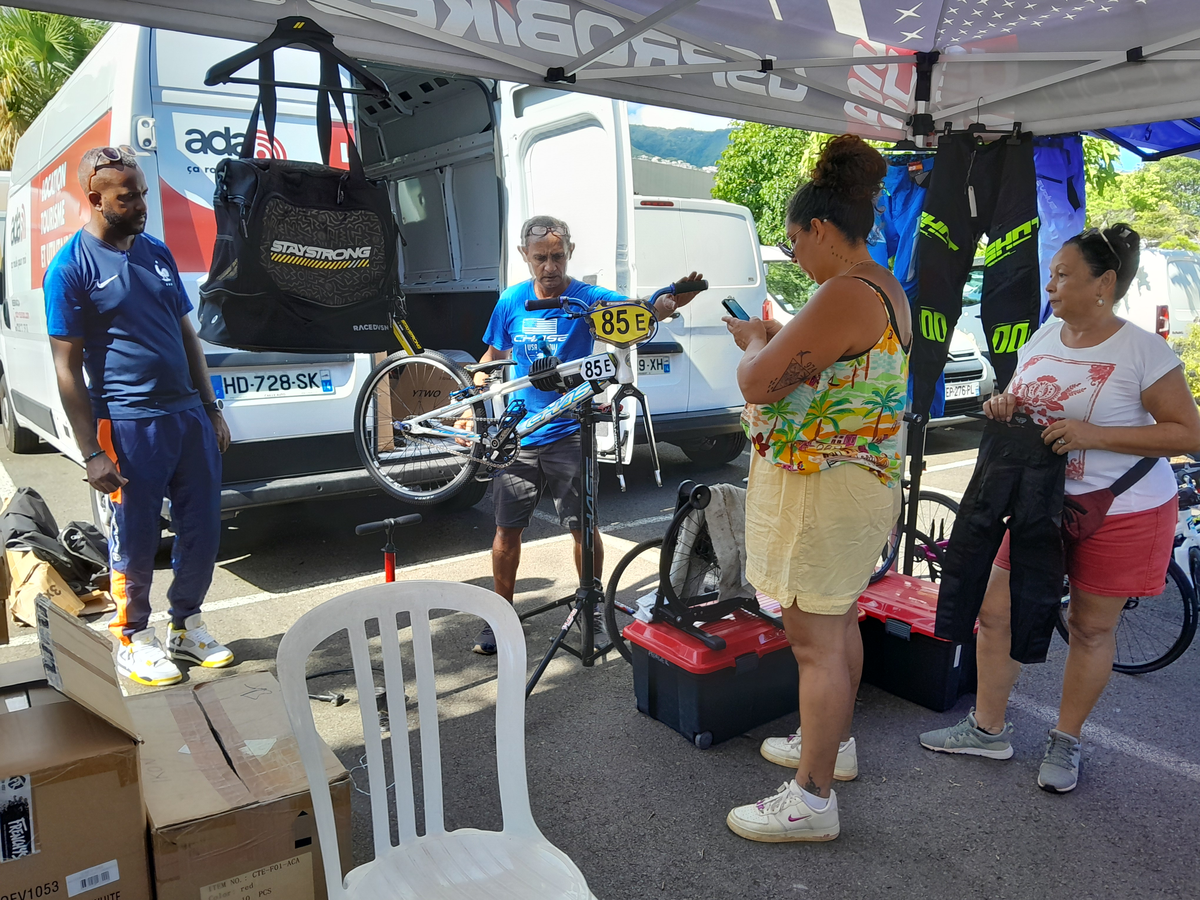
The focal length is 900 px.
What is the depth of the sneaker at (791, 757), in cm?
267.0
